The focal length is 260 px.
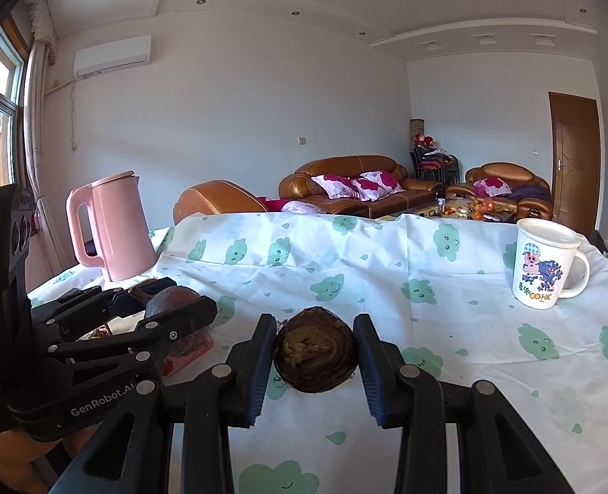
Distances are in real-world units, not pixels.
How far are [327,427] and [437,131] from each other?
483.1 centimetres

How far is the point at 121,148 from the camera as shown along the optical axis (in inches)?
72.06

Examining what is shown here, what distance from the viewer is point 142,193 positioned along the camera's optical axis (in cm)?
205.1

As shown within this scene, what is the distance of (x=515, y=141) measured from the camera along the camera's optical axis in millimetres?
2699

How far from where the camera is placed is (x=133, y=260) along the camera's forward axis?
458 millimetres

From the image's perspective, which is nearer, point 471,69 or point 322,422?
point 322,422

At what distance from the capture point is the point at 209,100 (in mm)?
2213

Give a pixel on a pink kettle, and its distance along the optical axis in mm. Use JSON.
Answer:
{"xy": [113, 227], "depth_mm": 423}

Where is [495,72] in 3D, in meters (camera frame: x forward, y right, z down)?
(2.511, 2.958, -2.780)

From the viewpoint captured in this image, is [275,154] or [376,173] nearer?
[275,154]

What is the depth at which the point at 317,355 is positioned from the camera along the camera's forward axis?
97 millimetres

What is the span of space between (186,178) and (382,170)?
242.9 cm

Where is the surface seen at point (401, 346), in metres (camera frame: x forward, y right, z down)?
(0.210, 0.088, 0.090)

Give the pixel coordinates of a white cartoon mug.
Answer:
(544,261)

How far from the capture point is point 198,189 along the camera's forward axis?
148.8 centimetres

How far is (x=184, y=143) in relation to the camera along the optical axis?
2187 millimetres

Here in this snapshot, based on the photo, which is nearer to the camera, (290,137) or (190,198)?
(190,198)

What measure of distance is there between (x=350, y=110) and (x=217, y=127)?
1.919 metres

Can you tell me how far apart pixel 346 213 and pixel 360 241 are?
1.904 m
